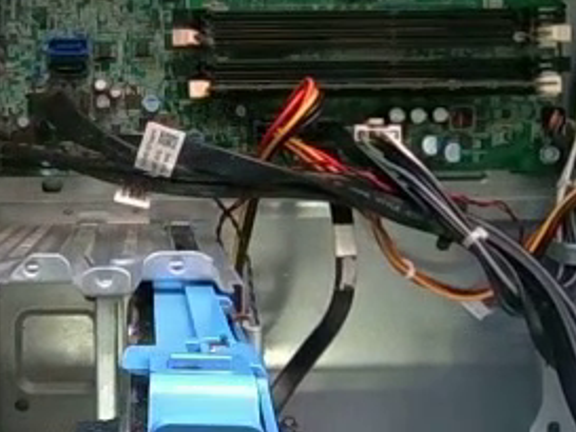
<question>Checking: how far is pixel 55,376 from my camera right now?</question>
<answer>Approximately 359 millimeters</answer>
<question>At which pixel can you see a blue carrier, and how far away, in mm?</question>
<answer>201,420, 125 millimeters</answer>
